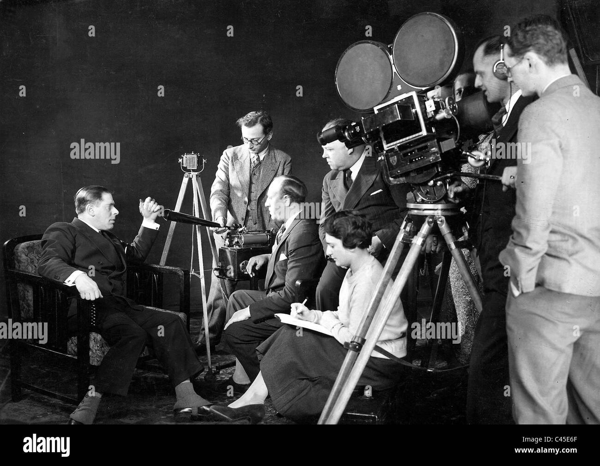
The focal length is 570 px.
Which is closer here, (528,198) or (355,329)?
(528,198)

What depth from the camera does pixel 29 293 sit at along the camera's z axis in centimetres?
351

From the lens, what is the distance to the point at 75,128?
4.34m

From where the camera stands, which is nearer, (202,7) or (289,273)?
(289,273)

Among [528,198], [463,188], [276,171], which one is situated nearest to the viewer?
[528,198]

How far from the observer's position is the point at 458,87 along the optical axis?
128 inches

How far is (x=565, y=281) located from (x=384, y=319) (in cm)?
72

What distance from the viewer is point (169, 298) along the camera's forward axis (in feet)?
17.7

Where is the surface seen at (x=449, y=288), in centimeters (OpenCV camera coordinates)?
(106, 39, 405)

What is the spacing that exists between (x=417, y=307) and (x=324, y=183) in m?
2.26

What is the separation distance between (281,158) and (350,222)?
169cm

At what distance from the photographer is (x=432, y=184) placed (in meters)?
2.45

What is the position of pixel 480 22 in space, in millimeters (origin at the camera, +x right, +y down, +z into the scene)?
(1285, -1499, 4078)

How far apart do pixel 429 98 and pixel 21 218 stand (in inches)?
124

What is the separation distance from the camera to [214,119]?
5.09 meters

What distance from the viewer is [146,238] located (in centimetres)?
377

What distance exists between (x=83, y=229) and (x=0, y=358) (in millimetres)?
1280

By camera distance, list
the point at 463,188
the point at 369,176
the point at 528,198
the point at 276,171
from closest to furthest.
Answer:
the point at 528,198 < the point at 463,188 < the point at 369,176 < the point at 276,171

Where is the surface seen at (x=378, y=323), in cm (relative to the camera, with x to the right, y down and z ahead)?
(33, 38, 242)

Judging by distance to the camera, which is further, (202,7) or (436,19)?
(202,7)

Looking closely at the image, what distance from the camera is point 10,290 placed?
133 inches

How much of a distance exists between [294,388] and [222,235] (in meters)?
1.68

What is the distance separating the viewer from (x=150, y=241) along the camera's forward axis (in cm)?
378
